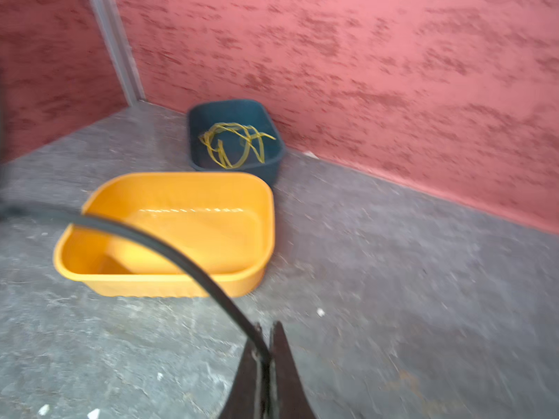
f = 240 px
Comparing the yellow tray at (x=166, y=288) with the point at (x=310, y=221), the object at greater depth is the point at (x=310, y=221).
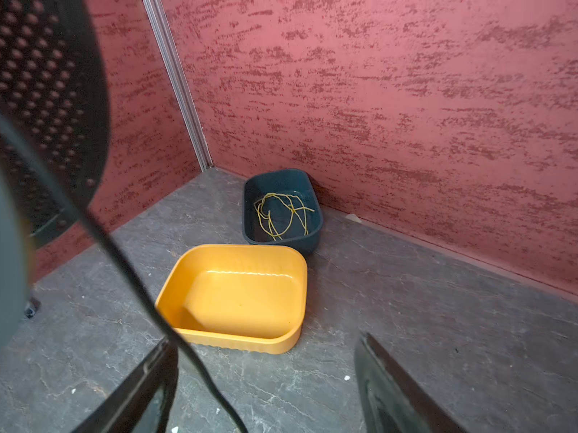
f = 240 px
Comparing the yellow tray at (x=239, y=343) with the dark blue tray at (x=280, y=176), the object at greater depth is the dark blue tray.
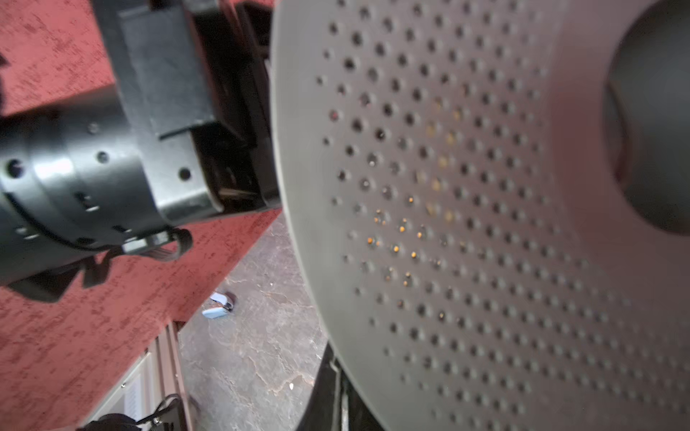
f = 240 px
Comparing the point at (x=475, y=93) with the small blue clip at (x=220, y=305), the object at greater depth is the small blue clip at (x=220, y=305).
